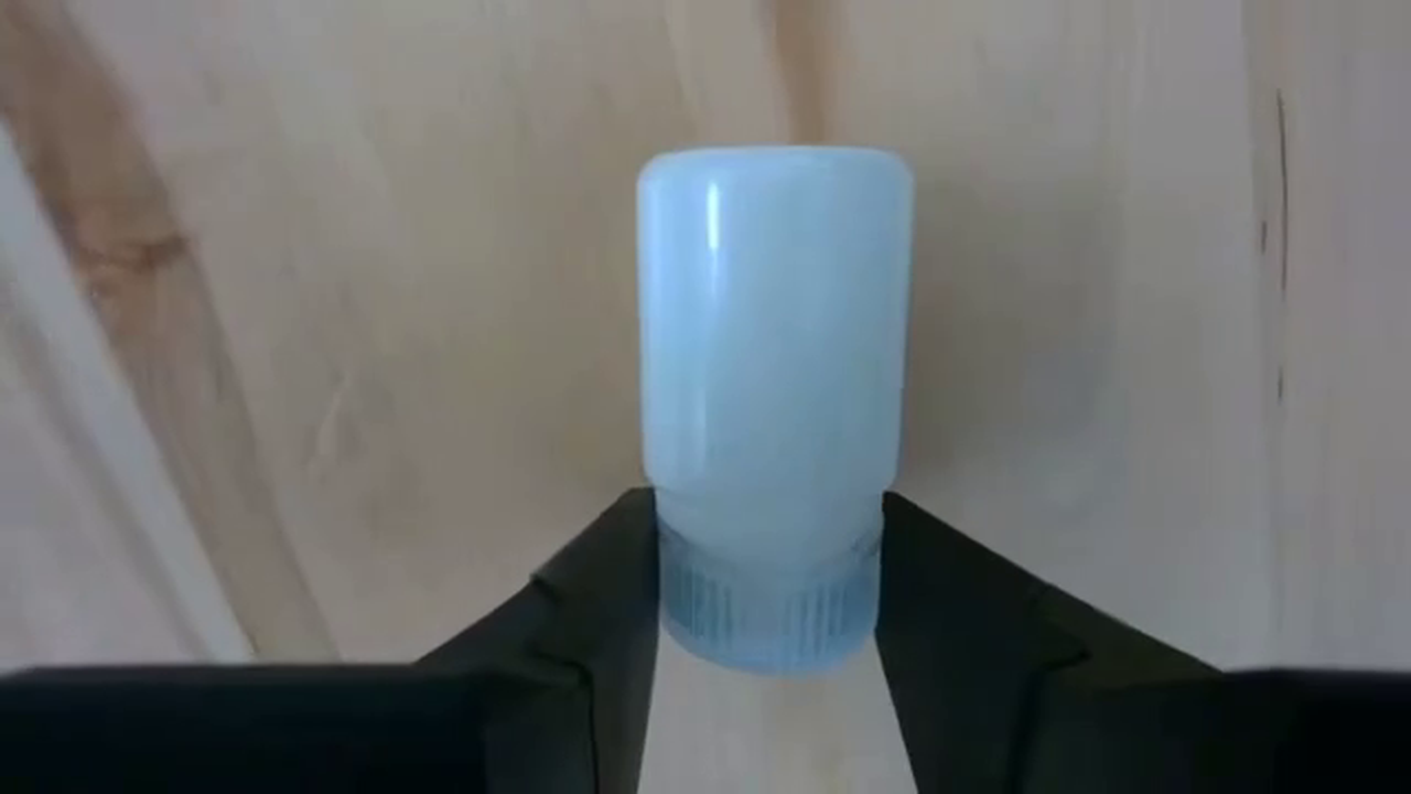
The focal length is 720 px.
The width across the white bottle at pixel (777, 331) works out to 3.3 cm.
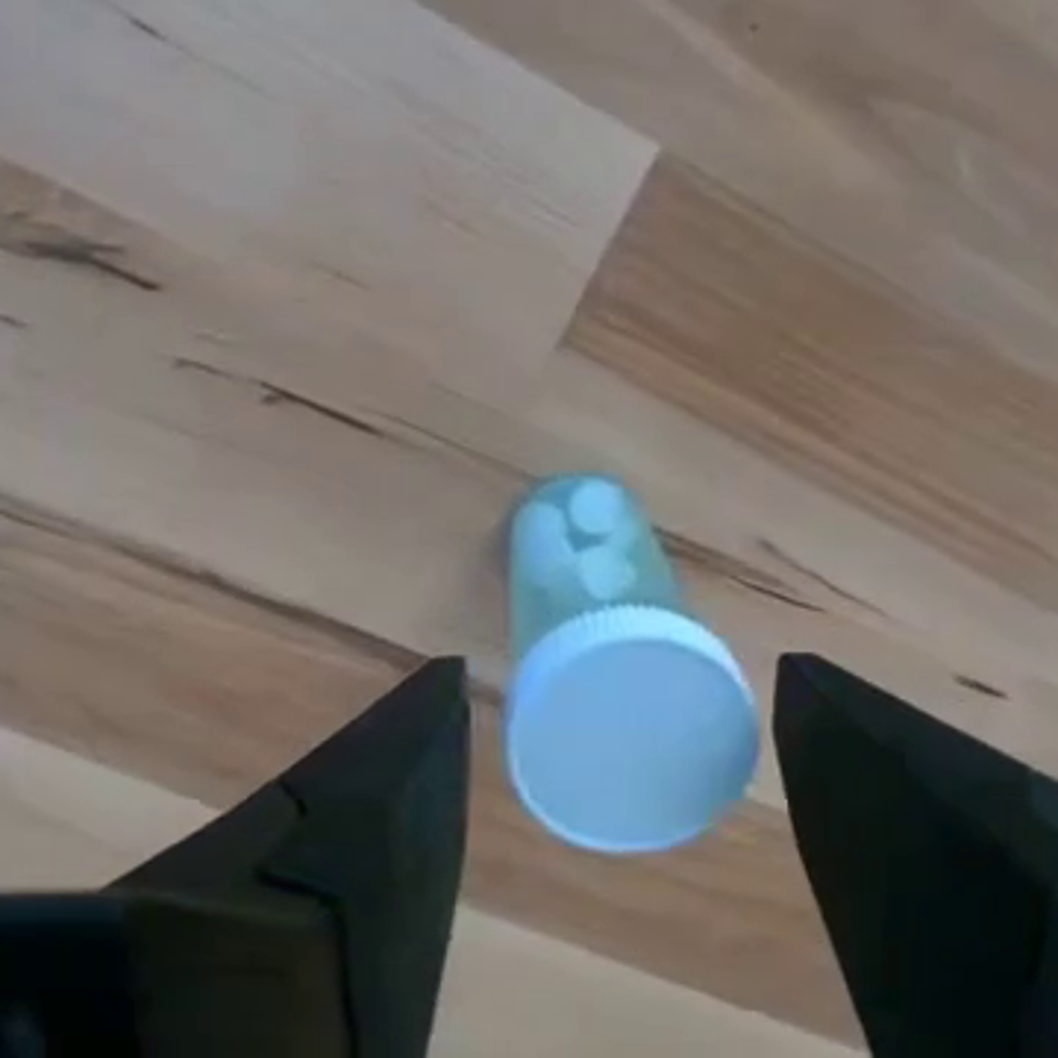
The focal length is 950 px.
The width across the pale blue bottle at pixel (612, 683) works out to 2.3 cm.
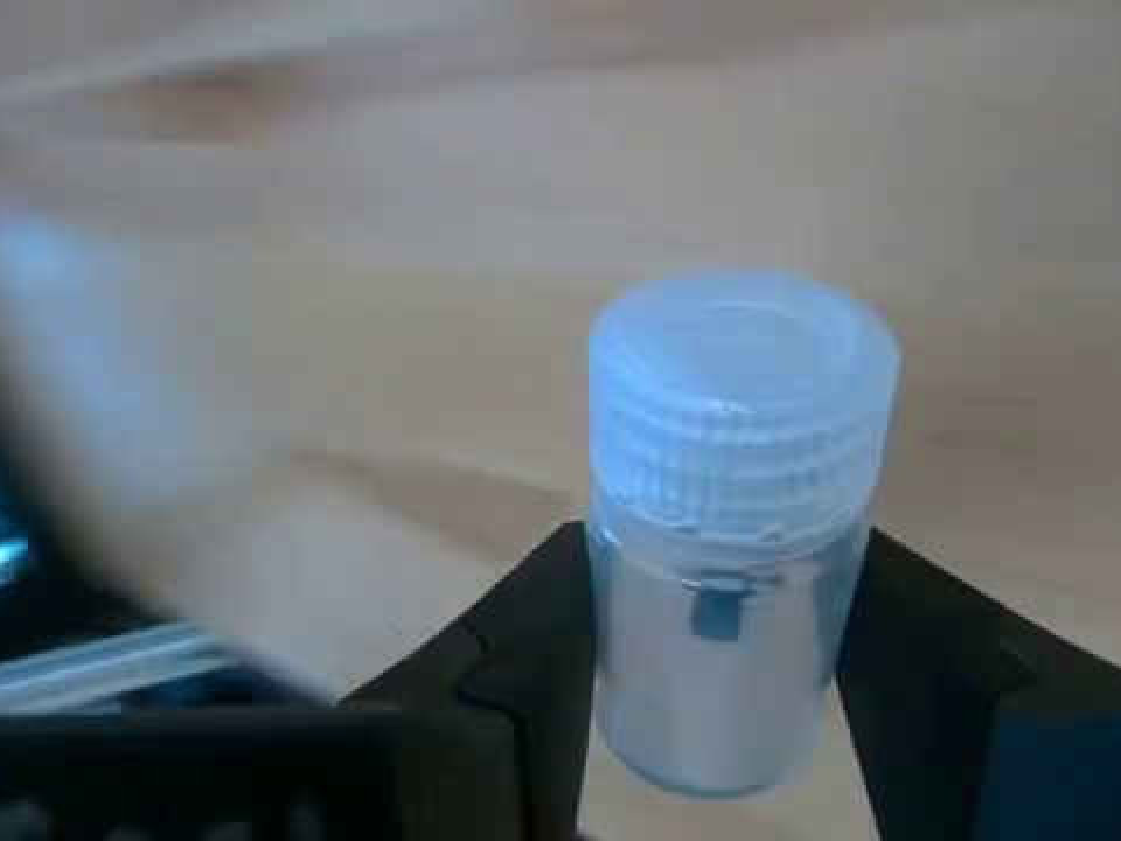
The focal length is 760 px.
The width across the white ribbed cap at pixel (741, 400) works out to 3.1 cm.
